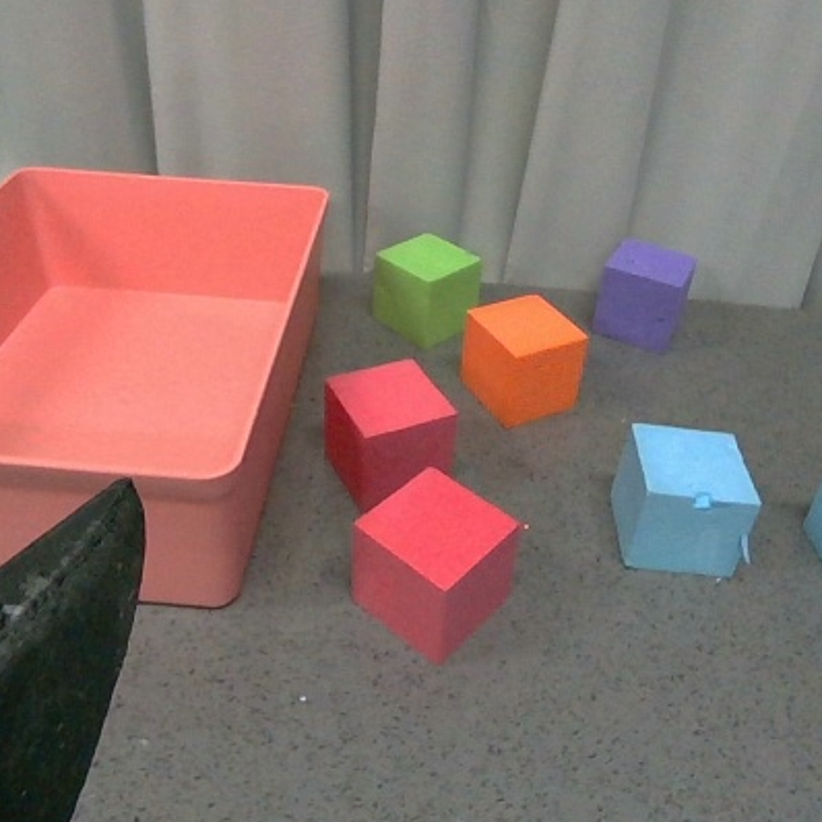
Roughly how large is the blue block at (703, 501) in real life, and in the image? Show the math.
Physical span ≈ 8.4 cm
Opposite edges: (611, 492), (759, 508)
Apparent span = √((759 − 611)² + (508 − 492)²) = 149 px
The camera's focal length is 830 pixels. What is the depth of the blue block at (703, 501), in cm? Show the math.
Distance = focal length × physical span ÷ apparent span = 830 × 8.4 ÷ 149 = 46.8 cm
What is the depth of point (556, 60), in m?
0.623
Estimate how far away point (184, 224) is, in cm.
64.5
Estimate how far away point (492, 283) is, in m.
0.735
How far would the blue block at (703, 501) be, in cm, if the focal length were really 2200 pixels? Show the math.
Distance = focal length × physical span ÷ apparent span = 2200 × 8.4 ÷ 149 = 124.0 cm
